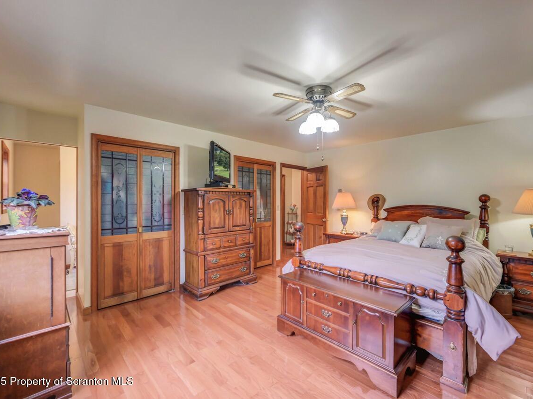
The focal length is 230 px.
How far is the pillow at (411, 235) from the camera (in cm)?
322.0
